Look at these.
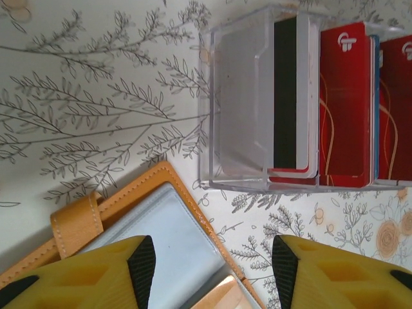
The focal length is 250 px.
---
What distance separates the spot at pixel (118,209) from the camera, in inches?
5.4
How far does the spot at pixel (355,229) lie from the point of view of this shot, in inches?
9.3
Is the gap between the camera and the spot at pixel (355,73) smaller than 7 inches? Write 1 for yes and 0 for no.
1
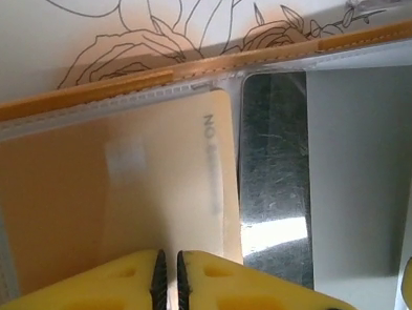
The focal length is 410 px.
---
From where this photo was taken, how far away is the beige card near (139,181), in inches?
3.4
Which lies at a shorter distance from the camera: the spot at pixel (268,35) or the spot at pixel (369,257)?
spot at pixel (268,35)
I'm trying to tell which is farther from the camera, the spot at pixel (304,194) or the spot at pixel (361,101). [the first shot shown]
spot at pixel (304,194)
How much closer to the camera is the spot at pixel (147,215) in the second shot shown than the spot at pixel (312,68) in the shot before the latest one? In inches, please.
1.8
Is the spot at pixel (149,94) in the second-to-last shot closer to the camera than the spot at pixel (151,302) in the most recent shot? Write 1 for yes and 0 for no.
0
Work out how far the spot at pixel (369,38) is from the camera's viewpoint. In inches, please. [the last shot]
4.8
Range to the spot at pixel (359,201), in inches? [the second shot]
4.7
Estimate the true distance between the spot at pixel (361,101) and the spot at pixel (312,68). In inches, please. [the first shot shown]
1.2
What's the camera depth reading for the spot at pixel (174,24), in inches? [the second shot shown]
3.6
